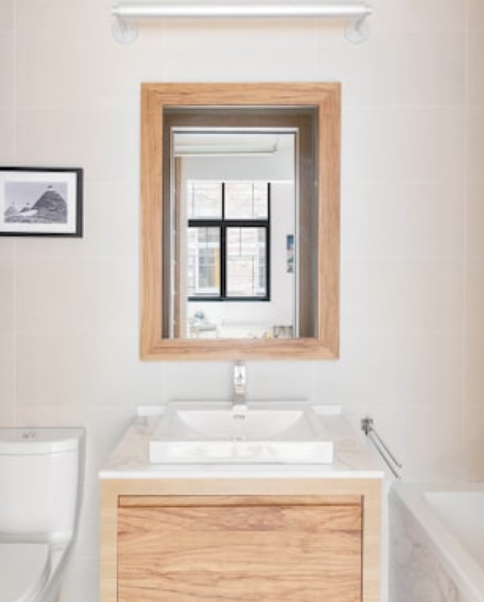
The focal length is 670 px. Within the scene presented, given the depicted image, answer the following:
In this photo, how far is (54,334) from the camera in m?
2.36

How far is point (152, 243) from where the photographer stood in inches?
91.9

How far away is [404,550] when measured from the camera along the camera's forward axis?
2250 millimetres

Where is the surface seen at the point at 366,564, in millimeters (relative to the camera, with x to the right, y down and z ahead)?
(323, 685, 1792)

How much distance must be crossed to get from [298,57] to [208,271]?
0.81 m

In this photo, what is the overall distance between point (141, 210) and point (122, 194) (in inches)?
3.4

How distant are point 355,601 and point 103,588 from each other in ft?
2.16

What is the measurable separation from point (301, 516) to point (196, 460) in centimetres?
31

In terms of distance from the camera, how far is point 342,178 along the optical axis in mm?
2346

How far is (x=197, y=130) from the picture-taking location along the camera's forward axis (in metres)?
2.33

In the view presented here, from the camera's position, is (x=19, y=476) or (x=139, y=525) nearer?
(x=139, y=525)

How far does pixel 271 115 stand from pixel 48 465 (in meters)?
1.40

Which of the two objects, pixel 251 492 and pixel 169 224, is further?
pixel 169 224

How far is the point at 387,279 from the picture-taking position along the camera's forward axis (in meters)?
2.37

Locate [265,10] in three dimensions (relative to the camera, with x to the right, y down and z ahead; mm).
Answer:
(75, -938, 2135)

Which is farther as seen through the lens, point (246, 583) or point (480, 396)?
point (480, 396)

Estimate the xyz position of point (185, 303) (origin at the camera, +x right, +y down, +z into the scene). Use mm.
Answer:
(-199, 6, 2340)

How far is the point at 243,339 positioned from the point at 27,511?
90 cm

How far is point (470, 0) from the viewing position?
7.59 feet

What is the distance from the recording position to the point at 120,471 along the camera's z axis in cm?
178

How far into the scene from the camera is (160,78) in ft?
7.62
